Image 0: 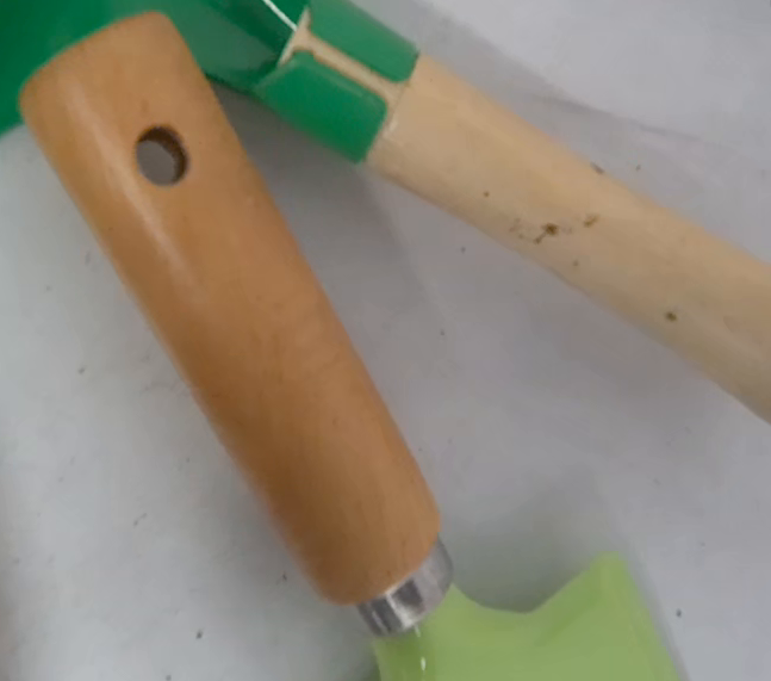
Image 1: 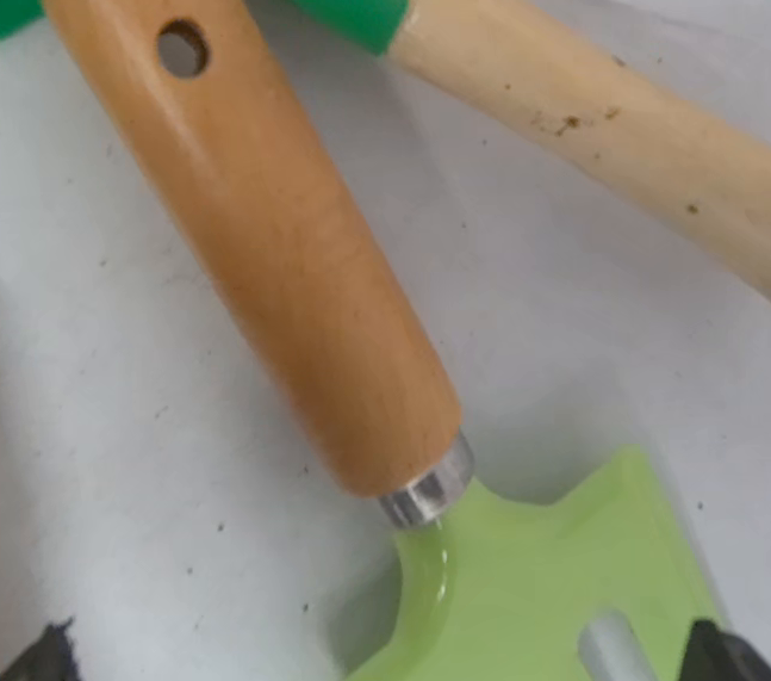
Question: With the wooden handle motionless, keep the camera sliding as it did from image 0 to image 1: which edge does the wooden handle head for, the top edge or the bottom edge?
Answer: the top edge

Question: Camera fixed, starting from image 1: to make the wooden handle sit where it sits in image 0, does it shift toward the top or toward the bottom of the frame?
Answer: toward the bottom

